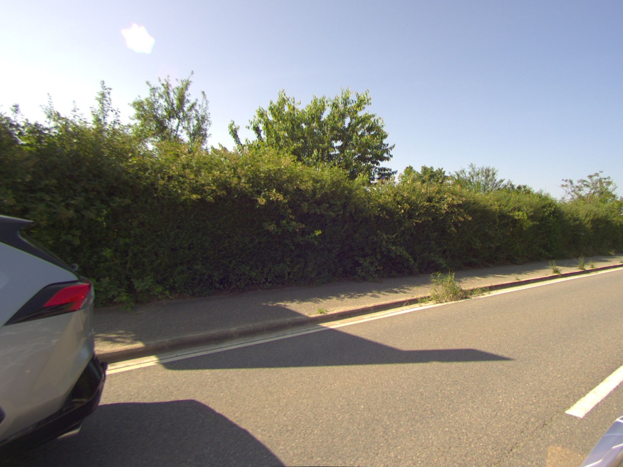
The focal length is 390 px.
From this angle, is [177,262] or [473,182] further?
[473,182]

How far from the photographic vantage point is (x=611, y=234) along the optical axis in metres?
27.2

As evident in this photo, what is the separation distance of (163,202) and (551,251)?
17235mm

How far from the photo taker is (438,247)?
12983mm

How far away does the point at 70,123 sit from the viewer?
8162 mm

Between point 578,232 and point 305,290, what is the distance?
21.1 metres

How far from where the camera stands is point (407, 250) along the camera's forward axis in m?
11.4

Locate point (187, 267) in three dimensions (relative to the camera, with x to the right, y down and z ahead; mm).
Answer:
(-2570, 681, 8041)

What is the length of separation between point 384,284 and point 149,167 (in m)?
6.16

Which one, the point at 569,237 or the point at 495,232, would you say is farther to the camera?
the point at 569,237

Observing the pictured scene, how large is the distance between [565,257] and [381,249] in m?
14.4

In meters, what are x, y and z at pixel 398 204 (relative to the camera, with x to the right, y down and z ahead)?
(2.74, -0.88, 12.06)

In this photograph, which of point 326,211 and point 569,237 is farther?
point 569,237

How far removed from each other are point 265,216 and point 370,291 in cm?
298

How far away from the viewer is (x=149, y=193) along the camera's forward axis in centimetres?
765

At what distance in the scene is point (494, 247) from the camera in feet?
52.5

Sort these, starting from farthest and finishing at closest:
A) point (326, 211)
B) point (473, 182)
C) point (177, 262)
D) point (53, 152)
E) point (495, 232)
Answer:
point (473, 182) → point (495, 232) → point (326, 211) → point (177, 262) → point (53, 152)

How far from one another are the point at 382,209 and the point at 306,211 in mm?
3130

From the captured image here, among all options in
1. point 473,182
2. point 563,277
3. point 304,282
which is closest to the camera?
point 304,282

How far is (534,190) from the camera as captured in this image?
2038cm

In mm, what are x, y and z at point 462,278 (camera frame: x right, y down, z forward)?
(4538, 1310, 11527)

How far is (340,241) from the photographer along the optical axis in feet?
34.6

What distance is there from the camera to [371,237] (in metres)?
11.2
